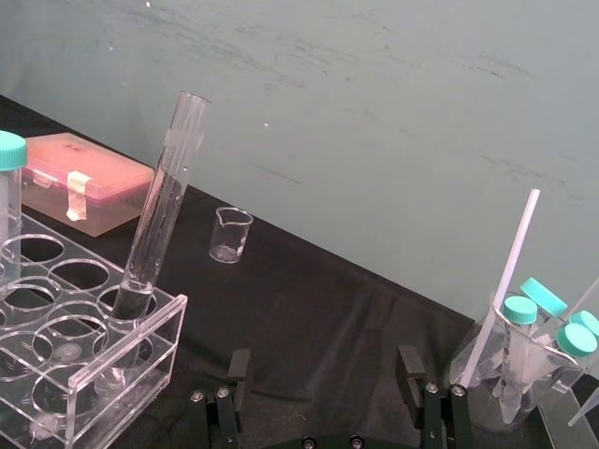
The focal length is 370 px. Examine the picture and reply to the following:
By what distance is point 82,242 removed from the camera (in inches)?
13.72

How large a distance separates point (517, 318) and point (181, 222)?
0.355 metres

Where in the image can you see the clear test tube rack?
(141, 351)

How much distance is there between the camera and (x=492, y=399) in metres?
0.303

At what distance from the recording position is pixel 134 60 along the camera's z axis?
2.653ft

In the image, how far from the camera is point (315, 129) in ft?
2.384

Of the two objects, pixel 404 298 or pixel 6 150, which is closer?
pixel 6 150

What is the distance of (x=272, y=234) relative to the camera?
0.482 metres

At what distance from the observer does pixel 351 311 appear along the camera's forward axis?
0.393 m

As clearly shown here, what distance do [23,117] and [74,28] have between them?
1.380 feet

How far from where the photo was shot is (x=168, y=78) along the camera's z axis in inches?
31.31

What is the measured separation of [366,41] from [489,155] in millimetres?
295

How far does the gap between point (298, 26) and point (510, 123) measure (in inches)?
16.20

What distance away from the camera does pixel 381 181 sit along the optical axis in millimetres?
717

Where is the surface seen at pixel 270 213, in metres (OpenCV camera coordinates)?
(-0.074, -0.037, 0.824)

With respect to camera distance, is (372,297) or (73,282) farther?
(372,297)

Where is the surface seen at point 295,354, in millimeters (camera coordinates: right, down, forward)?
(-7, 106, 314)

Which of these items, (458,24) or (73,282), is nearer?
(73,282)
